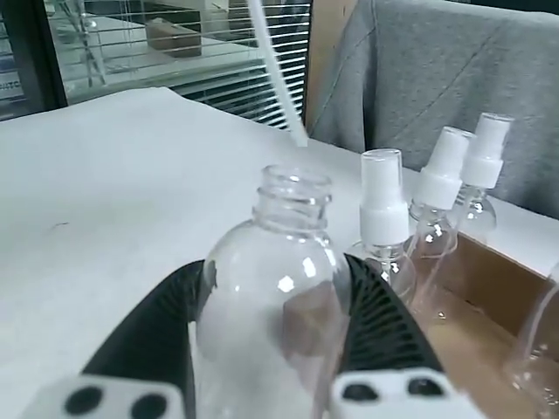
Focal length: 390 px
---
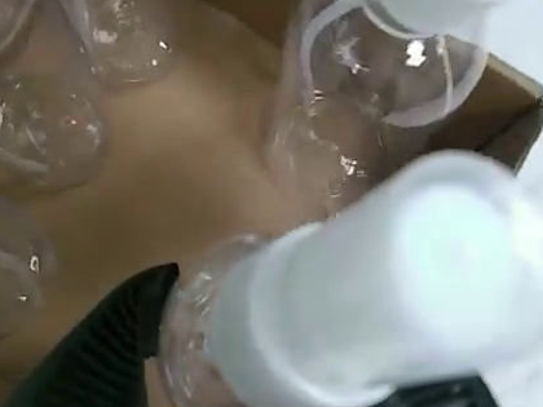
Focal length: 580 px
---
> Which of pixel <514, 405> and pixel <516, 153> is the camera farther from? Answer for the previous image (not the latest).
pixel <516, 153>
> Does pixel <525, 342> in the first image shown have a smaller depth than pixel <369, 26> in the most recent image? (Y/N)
N.
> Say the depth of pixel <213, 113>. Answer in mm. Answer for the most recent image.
210
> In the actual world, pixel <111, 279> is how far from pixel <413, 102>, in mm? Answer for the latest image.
117
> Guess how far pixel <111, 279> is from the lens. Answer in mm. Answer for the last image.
192
